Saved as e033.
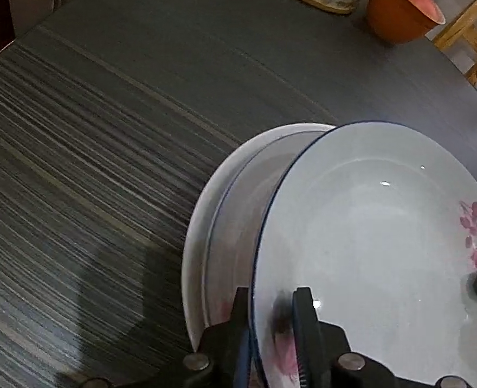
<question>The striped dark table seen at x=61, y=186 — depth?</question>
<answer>Roughly 0.148 m from the viewpoint.</answer>
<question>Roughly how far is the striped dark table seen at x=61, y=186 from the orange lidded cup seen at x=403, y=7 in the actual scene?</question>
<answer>Just about 0.335 m.</answer>
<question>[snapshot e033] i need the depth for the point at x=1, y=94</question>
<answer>0.149 m.</answer>
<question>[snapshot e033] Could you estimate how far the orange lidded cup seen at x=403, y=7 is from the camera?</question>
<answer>It's roughly 0.269 m from the lens.</answer>
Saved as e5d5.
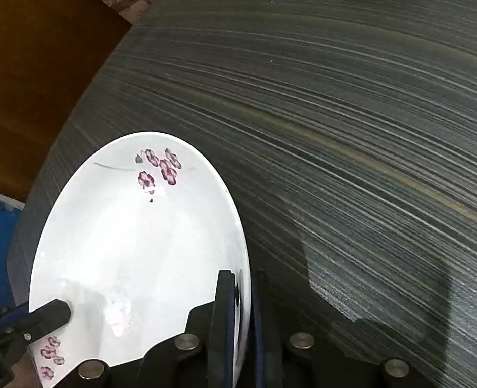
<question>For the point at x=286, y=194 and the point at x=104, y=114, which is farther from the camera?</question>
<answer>That's the point at x=104, y=114.</answer>
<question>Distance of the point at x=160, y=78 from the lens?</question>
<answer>Somewhere near 0.237 m.</answer>
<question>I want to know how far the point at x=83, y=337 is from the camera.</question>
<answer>Approximately 0.171 m.</answer>
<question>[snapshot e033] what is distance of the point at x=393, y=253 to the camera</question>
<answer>The camera is 0.152 m from the point at x=393, y=253.</answer>
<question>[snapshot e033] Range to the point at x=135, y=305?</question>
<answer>It's roughly 0.142 m from the lens.</answer>
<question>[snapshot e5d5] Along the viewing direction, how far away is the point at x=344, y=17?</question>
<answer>0.160 m.</answer>
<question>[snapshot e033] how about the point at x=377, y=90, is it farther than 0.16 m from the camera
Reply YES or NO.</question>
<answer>YES</answer>
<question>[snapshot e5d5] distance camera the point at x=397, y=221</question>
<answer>Approximately 0.112 m.</answer>
